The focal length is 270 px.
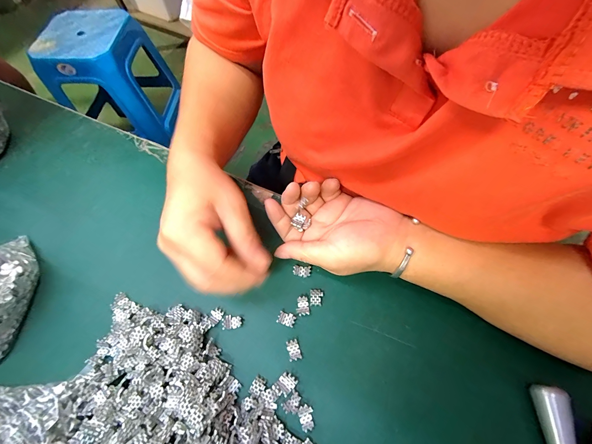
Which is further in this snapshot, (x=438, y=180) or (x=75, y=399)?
(x=75, y=399)

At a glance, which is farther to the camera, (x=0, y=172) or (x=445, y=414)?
(x=0, y=172)

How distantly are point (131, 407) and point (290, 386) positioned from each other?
128 millimetres

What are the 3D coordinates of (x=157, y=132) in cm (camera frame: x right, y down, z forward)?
(-54.2, -35.2, 106.8)

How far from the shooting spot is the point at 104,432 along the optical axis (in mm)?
210

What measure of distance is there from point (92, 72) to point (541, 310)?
1167mm

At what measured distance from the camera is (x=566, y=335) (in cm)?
19.1

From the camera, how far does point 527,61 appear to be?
113 millimetres

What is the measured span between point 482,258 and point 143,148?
1.290ft

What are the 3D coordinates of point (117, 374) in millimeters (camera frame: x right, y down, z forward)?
(-154, 131, 234)

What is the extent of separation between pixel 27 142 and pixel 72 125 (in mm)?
59

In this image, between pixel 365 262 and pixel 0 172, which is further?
pixel 0 172

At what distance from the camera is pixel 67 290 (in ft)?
0.94

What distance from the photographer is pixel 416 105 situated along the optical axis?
0.17m

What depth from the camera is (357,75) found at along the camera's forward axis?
17.9cm

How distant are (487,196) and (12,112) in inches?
22.64

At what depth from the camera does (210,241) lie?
19.3 cm

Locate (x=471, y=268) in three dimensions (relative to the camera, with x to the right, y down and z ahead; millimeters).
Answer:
(135, 36, 210)

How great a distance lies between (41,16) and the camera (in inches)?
67.13

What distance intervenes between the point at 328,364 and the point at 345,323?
38mm

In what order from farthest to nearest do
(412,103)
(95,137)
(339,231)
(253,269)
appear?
(95,137) > (339,231) > (253,269) > (412,103)

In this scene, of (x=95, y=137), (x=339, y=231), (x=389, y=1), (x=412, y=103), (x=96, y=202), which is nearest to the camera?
(x=389, y=1)

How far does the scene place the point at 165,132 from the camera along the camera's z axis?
43.18 inches
